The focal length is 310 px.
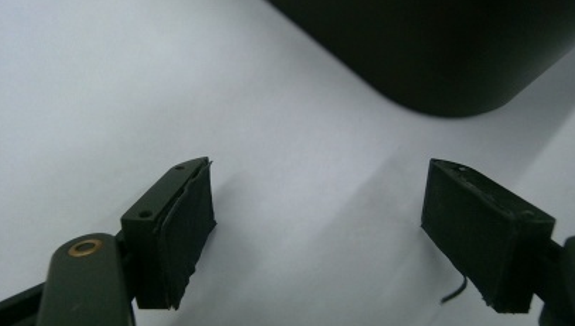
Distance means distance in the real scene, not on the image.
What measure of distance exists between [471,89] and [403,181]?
41mm

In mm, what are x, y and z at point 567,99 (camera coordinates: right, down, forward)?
(125, -28, 134)

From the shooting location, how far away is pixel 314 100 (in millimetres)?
129

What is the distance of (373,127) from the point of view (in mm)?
124

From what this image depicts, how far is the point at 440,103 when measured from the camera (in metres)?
0.119

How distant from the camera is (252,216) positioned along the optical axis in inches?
4.23

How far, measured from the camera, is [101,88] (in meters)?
0.127

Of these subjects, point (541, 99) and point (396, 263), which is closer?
point (396, 263)

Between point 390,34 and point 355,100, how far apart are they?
3.1cm

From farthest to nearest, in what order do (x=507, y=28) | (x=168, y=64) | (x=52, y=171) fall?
(x=168, y=64)
(x=52, y=171)
(x=507, y=28)

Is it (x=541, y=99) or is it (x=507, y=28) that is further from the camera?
(x=541, y=99)

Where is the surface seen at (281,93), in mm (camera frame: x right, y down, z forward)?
(-2, -29, 129)

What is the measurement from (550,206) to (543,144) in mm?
38

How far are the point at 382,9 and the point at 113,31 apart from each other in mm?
118

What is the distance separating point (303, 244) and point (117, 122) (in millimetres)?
86

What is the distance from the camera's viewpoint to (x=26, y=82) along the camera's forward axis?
127mm

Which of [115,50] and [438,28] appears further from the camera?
[115,50]

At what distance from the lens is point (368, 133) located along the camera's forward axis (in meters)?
0.123

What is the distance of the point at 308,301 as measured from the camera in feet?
0.319

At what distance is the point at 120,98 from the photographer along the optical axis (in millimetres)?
126

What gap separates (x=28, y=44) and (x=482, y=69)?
183 mm

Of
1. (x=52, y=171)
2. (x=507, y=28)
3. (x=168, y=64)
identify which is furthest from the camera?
(x=168, y=64)

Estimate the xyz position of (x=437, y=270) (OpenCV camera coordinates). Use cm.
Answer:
(4.5, 3.2, 9.0)
